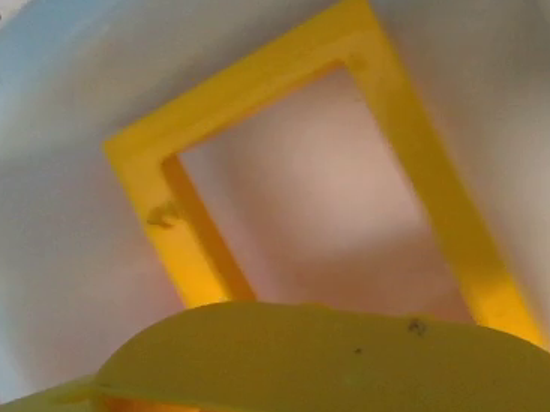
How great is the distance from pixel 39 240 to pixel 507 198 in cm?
10.7

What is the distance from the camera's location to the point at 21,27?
0.318 feet

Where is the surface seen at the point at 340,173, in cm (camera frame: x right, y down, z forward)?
(1.8, -0.9, 16.0)

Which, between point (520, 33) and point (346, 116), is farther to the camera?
point (346, 116)

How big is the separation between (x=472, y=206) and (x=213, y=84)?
61 millimetres

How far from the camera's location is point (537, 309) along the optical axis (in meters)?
0.144

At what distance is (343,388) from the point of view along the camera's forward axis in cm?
6.7

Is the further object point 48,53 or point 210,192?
point 210,192

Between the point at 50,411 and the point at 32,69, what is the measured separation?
0.170 feet

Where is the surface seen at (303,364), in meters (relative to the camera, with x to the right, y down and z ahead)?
(0.004, 0.019, 0.071)

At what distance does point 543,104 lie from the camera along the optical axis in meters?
0.131

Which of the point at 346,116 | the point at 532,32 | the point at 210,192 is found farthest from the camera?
the point at 210,192

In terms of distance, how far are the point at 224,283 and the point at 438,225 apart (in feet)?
0.160

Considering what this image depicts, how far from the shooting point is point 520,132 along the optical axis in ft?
0.442

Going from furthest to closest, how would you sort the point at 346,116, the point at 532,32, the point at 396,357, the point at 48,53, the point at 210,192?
the point at 210,192 → the point at 346,116 → the point at 532,32 → the point at 48,53 → the point at 396,357

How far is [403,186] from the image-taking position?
0.152m

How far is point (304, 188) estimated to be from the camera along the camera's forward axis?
16.6 centimetres

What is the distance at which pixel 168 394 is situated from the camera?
0.067 meters

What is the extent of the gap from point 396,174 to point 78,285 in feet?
0.264

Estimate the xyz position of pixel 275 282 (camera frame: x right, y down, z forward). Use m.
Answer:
(0.000, 0.023, 0.178)

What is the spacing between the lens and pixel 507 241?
14.3 cm

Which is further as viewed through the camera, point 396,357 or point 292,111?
point 292,111
